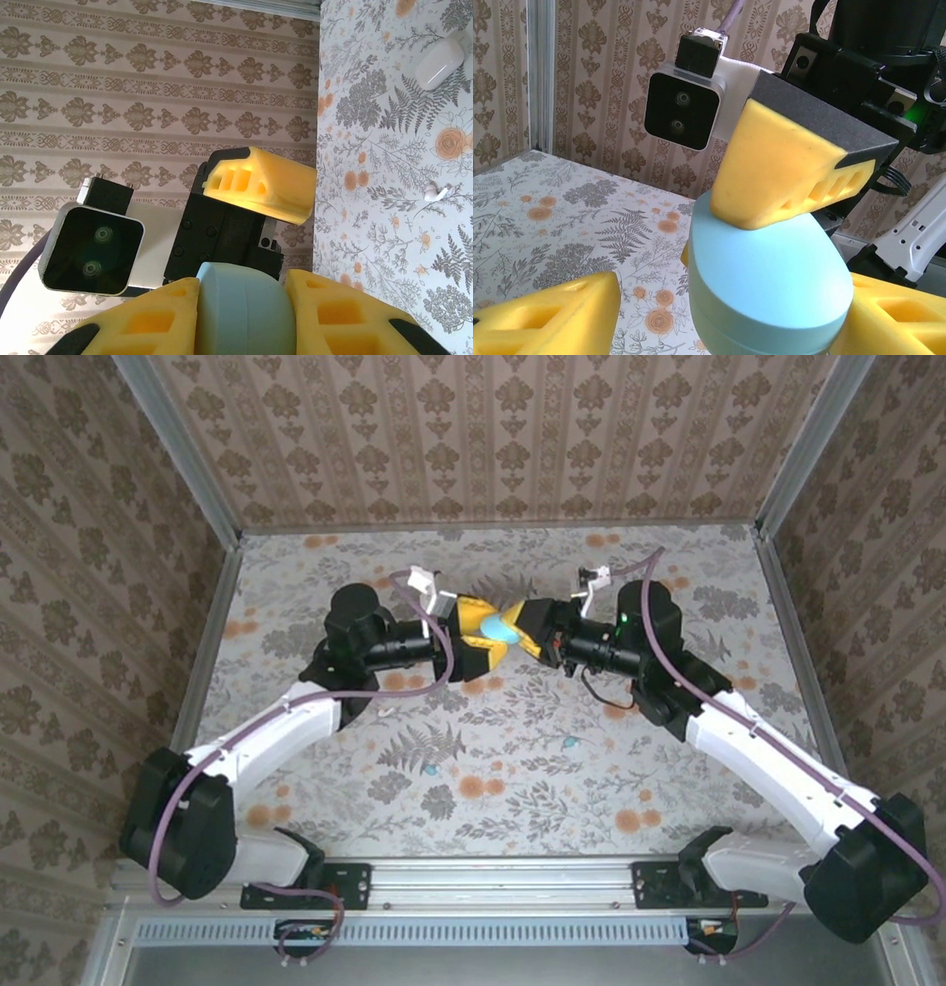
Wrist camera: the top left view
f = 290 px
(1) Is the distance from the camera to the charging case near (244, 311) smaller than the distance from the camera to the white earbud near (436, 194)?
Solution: yes
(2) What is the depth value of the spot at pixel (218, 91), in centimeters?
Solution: 73.3 centimeters
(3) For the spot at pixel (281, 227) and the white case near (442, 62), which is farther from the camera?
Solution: the spot at pixel (281, 227)
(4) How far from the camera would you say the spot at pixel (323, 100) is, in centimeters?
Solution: 67.7 centimeters
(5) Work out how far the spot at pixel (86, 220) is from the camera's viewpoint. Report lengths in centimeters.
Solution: 14.3 centimeters
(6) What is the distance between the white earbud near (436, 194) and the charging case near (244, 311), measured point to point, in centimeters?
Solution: 39.0 centimeters
